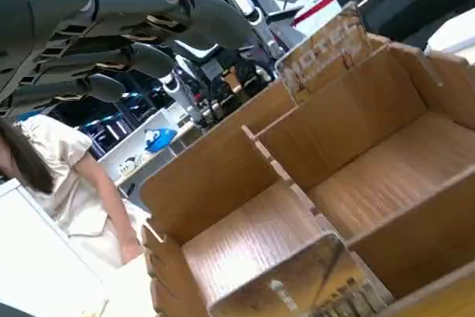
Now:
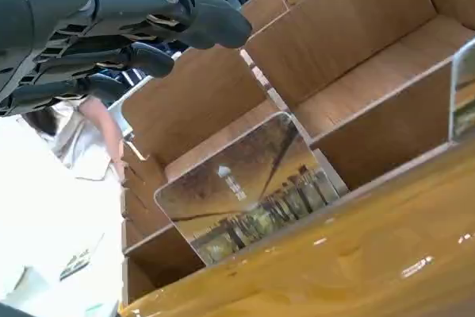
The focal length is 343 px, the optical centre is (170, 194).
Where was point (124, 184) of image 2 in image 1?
[151, 274]
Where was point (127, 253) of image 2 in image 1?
out of view
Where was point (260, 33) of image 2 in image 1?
[273, 126]
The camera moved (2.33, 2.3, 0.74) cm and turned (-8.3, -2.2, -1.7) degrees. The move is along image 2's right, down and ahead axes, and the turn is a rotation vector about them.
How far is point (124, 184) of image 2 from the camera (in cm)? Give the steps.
Same point in image 1: (151, 274)
Lens distortion: small
With the camera's turn undone = (151, 274) rotated by (8.3, 2.2, 1.7) degrees = (163, 223)
Disparity in x = 163 - 124 = 39 px
Pixels from centre = 163 - 170 = -7 px
Depth = (focal length · move right - pixels from centre · move ahead) / disparity = (343 · 2.33 - (-7) · 0.74) / 39 = (799.19 - (-5.18)) / 39 = 804.37 / 39 = 20.6 cm
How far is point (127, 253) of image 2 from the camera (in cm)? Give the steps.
Same point in image 1: out of view, so can't triangulate
Estimated depth ≈ 16.1 cm
